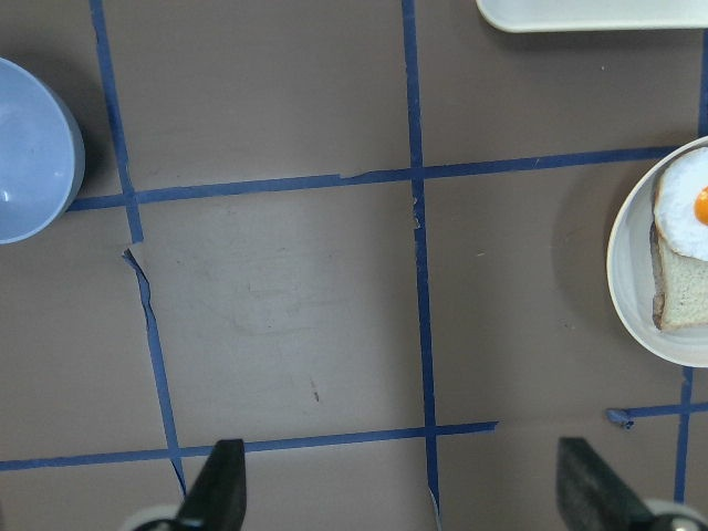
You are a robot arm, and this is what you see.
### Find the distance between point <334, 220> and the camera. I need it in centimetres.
43.4 centimetres.

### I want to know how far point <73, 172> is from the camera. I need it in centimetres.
38.3 centimetres.

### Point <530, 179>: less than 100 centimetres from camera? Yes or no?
Yes.

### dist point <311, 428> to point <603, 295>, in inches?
11.4 inches.

